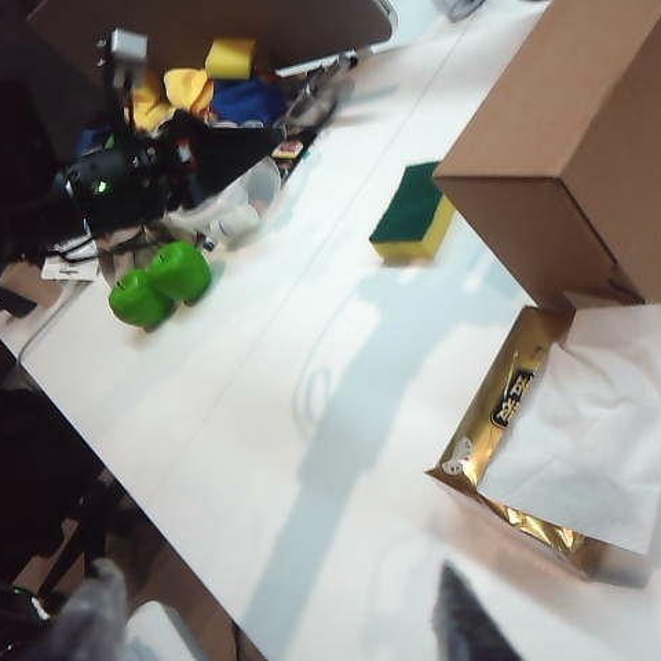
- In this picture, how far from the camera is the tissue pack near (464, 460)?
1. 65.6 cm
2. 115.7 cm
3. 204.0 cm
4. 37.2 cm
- 4.
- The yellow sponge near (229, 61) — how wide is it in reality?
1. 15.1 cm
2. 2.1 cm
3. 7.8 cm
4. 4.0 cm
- 3.
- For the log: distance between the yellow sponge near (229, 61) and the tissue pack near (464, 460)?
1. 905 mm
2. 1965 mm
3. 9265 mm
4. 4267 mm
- 1.
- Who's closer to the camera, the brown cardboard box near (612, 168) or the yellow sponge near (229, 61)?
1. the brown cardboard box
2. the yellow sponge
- 1.
